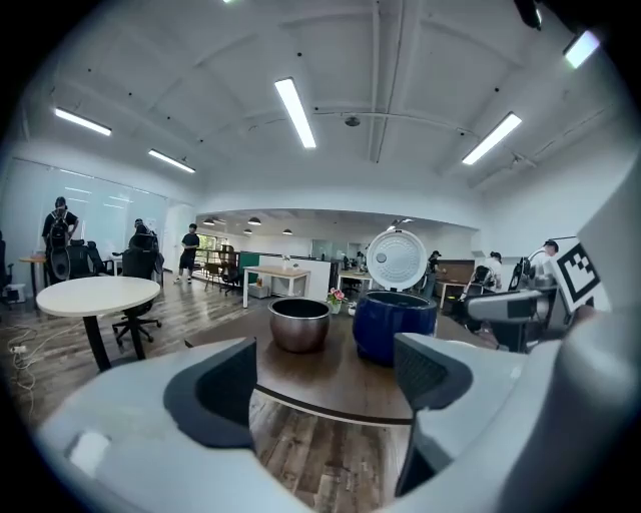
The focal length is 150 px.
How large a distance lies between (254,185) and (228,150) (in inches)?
48.87

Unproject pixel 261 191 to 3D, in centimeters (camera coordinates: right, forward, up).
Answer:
(-166.4, 351.4, 182.7)

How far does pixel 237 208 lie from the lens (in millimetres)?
3659

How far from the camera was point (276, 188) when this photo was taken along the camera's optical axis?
11.285 feet

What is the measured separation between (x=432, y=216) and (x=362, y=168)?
190.6 cm

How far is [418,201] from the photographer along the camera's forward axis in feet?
9.534

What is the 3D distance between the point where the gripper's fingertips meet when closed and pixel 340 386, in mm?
345

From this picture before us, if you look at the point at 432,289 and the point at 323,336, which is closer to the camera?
the point at 323,336

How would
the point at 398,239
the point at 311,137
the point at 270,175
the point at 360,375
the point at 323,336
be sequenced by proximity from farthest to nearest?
the point at 270,175, the point at 311,137, the point at 398,239, the point at 323,336, the point at 360,375

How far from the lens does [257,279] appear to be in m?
3.289

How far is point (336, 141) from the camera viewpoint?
2.717 metres

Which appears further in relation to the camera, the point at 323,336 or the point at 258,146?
the point at 258,146

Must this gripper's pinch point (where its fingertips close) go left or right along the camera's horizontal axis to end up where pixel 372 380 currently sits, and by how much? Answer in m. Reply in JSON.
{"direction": "right", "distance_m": 0.120}

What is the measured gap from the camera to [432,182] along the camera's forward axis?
281.9cm

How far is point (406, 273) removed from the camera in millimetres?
619

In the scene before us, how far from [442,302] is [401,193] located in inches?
121.42

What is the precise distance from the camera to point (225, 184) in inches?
144.91

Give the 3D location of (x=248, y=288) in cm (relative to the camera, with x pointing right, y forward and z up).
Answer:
(-179.8, 325.1, -59.9)

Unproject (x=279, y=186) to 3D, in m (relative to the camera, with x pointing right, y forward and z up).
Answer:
(-1.149, 3.419, 1.877)

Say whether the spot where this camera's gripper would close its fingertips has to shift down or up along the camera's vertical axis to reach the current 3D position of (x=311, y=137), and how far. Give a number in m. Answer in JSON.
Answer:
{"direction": "up", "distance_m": 1.906}

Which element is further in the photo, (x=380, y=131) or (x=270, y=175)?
(x=270, y=175)

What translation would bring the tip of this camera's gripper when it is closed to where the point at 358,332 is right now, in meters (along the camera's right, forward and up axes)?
(0.096, 0.354, -0.176)

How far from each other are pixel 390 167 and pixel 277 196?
2750 millimetres

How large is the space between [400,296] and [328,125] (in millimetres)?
3260

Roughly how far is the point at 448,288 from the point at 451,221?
1887mm

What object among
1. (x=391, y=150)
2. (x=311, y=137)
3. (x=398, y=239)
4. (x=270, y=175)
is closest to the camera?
(x=398, y=239)

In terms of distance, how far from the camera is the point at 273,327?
1.496ft
